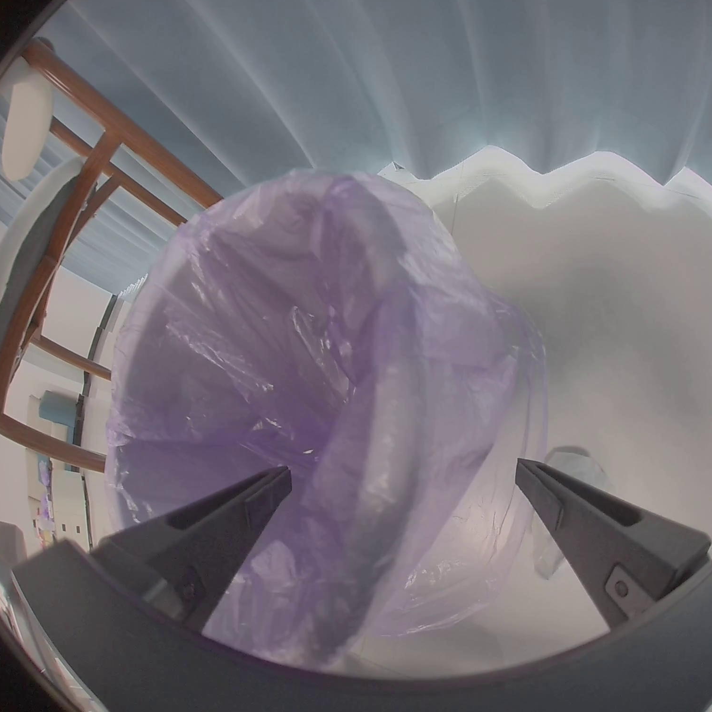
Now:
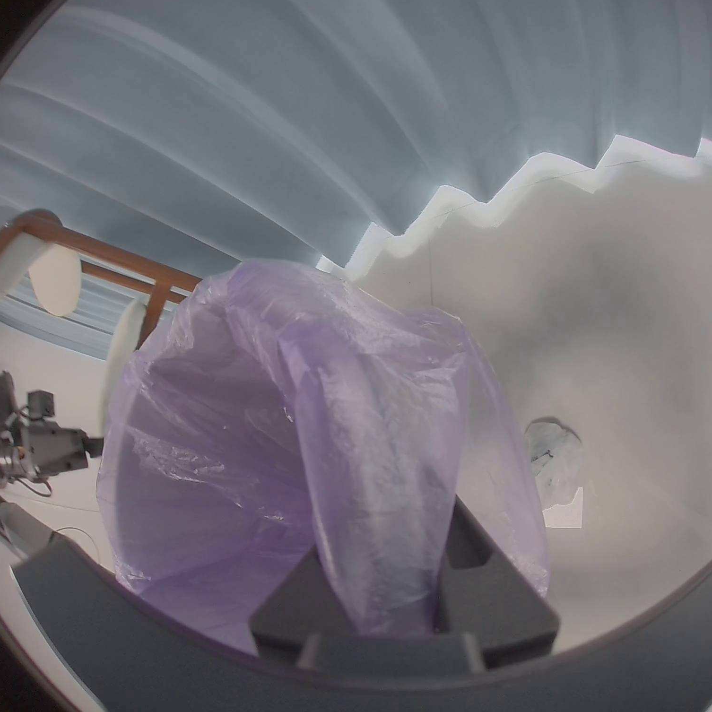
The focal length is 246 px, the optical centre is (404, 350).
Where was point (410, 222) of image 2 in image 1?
[442, 169]
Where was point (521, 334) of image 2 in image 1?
[559, 333]
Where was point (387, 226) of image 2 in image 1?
[413, 165]
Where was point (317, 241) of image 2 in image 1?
[322, 159]
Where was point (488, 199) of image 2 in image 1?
[545, 171]
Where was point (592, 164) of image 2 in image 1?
[662, 182]
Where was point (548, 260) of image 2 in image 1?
[601, 259]
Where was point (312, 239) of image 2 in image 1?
[317, 156]
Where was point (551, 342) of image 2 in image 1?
[594, 354]
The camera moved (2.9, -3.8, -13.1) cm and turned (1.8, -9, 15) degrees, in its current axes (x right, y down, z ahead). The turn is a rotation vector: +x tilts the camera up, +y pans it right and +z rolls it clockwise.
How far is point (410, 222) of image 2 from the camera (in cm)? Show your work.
Match in image 1: (442, 169)
Lens distortion: too large to triangulate
Estimated depth ≈ 50.3 cm
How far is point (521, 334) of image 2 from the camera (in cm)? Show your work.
Match in image 1: (559, 333)
Lens distortion: too large to triangulate
Estimated depth ≈ 36.5 cm
